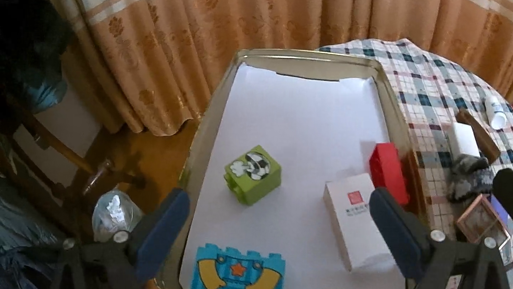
The green cube is at a depth of 6.8 inches.
From the image, the width of the green cube is estimated at 1.8 inches.
From the green cube located at (254, 174) to the white block located at (363, 246) it is 4.1 inches.
